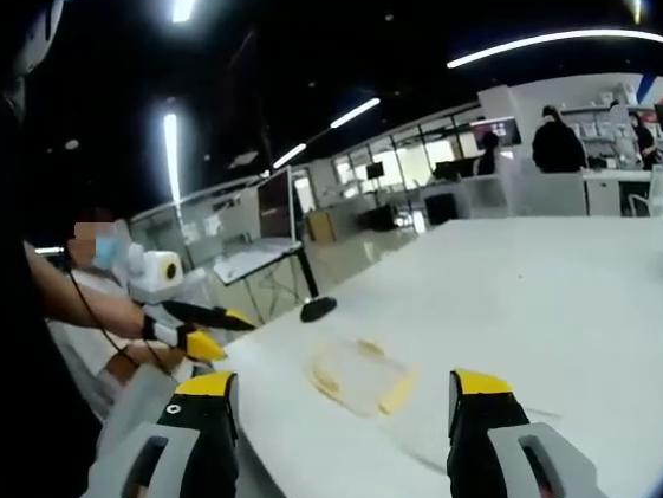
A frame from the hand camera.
point (319, 267) depth (m): 3.68
point (509, 367) camera distance (m): 0.25
closer to camera (point (489, 121) vs point (366, 183)): point (489, 121)
distance camera to point (387, 140) (m): 5.01
measured depth of point (436, 390) (m): 0.27
range to point (387, 133) (m): 4.96
point (436, 390) / point (387, 140) distance (m): 5.49
